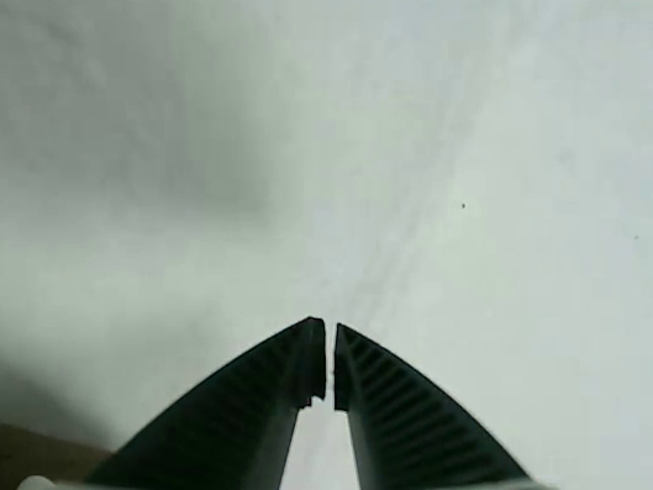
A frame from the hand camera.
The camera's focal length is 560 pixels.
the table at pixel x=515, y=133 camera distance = 15.5 cm
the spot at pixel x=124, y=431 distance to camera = 16.9 cm
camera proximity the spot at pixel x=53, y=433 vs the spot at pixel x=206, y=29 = the spot at pixel x=206, y=29
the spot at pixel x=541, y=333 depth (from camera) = 17.3 cm
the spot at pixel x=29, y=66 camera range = 14.1 cm
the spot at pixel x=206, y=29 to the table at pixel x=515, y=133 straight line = 8.7 cm
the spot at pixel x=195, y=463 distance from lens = 8.7 cm
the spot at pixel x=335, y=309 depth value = 16.5 cm
